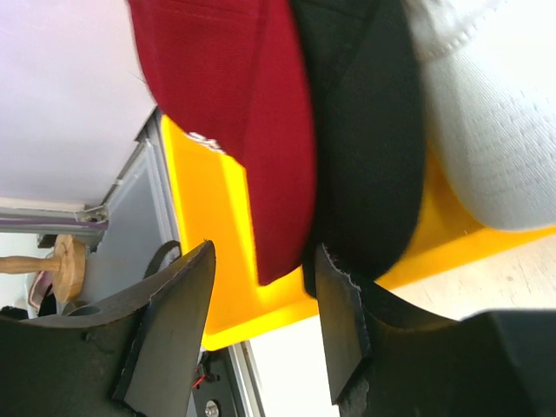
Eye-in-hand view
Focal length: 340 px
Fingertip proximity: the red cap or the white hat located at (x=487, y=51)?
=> the red cap
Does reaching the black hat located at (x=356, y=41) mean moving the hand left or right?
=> right
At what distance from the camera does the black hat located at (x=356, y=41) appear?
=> ~12.0 centimeters
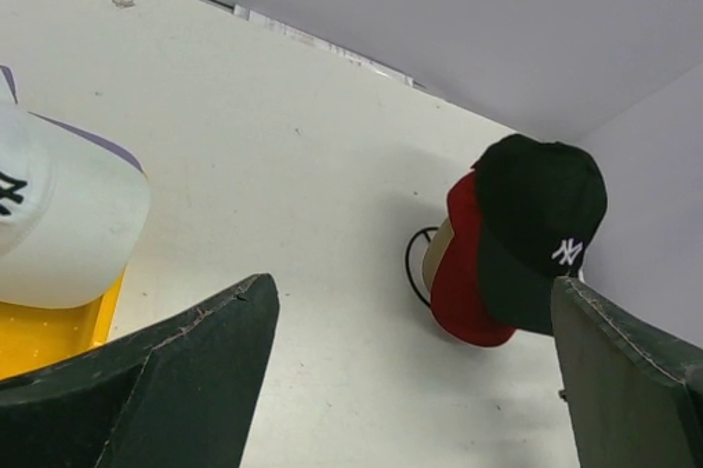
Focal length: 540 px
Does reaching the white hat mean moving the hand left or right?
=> left
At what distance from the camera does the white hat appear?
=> ~47.1 centimeters
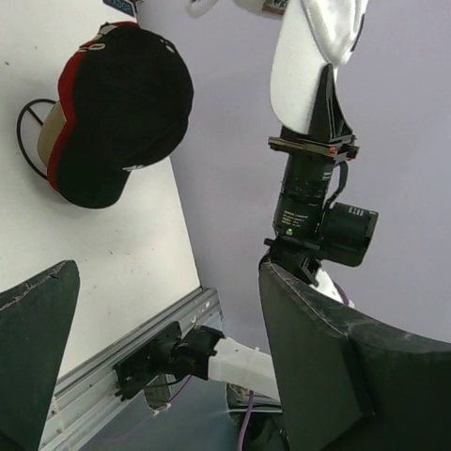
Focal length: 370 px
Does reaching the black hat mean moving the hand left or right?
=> left
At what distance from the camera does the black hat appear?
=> ~45.9 centimeters
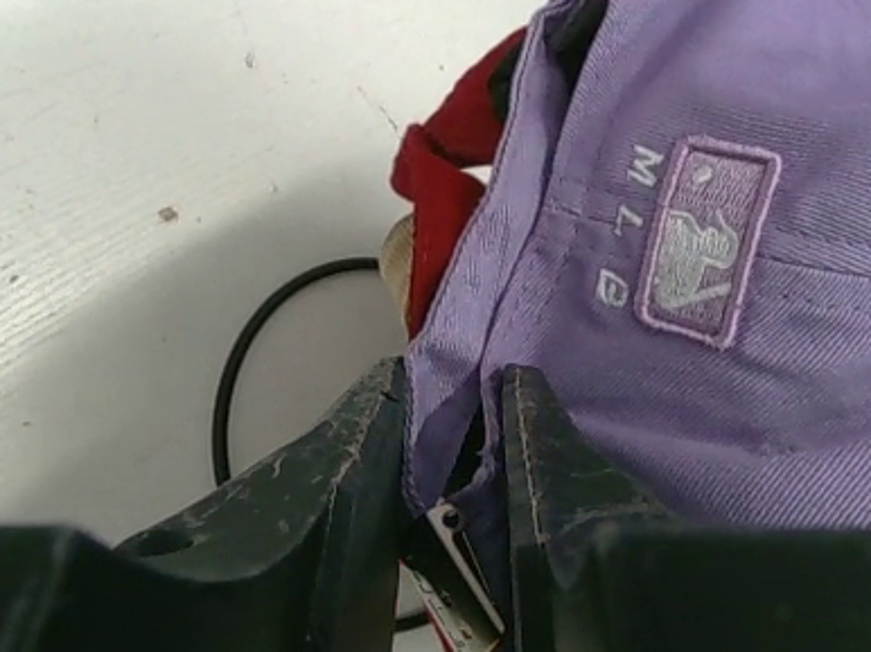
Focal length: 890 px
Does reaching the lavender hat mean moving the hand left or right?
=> right
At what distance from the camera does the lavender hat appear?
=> ~13.6 centimeters
